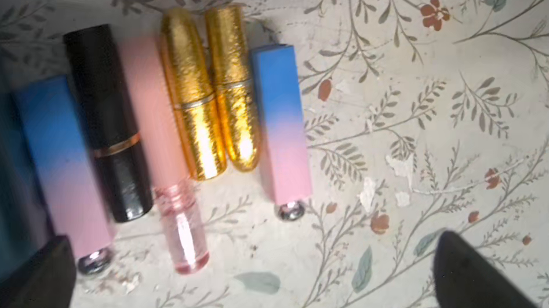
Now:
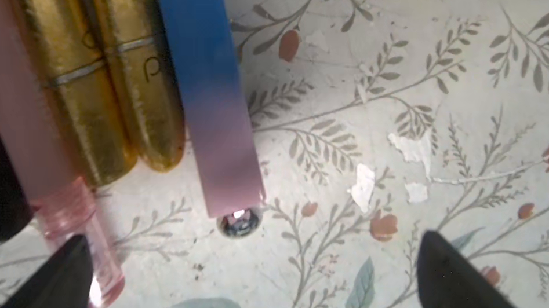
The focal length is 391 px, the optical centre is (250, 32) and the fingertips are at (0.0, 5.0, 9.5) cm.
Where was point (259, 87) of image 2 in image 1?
[304, 117]
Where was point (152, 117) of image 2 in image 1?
[242, 134]
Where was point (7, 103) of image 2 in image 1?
[152, 119]
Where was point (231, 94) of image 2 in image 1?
[296, 122]
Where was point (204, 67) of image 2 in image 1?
[281, 103]
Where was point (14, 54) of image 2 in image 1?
[159, 85]
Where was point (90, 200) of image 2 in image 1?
[193, 191]
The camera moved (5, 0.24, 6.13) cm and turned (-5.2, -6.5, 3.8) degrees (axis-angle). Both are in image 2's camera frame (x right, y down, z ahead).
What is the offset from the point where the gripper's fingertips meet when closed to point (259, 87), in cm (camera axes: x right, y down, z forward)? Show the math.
In image 1: (304, 117)
Lens distortion: small
With the camera's turn undone = (304, 117) rotated by (5.2, 6.5, -3.8) degrees = (353, 77)
Shift in x = 353 - 259 = 94 px
Pixels from centre = 353 - 250 = 103 px
Depth = (focal length * move right - pixels from centre * move ahead) / shift = (391 * 5 - 103 * 6.13) / 94 = (1955 - 631.39) / 94 = 1323.61 / 94 = 14.1 cm
Right of the camera = (x - centre x) * depth / focal length = (259 - 250) * 14.1 / 391 = 0.3 cm
Down from the camera = (y - centre y) * depth / focal length = (87 - 32) * 14.1 / 391 = 2.0 cm
From the fingertips = (right, down, depth) - fingertips = (0.3, 2.0, 14.1) - (0.0, 5.0, 9.5) = (0.3, -3.0, 4.6) cm
Would closing now pinch that exact spot? no
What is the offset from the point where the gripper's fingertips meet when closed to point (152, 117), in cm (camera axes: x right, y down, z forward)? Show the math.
In image 1: (242, 134)
Lens distortion: small
With the camera's turn undone = (242, 134) rotated by (5.2, 6.5, -3.8) degrees = (292, 96)
Shift in x = 292 - 152 = 140 px
Pixels from centre = 292 - 250 = 42 px
Depth = (focal length * move right - pixels from centre * move ahead) / shift = (391 * 5 - 42 * 6.13) / 140 = (1955 - 257.46) / 140 = 1697.54 / 140 = 12.1 cm
Right of the camera = (x - centre x) * depth / focal length = (152 - 250) * 12.1 / 391 = -3.0 cm
Down from the camera = (y - centre y) * depth / focal length = (117 - 32) * 12.1 / 391 = 2.6 cm
From the fingertips = (right, down, depth) - fingertips = (-3.0, 2.6, 12.1) - (0.0, 5.0, 9.5) = (-3.0, -2.4, 2.6) cm
Would closing now pinch that exact spot? no
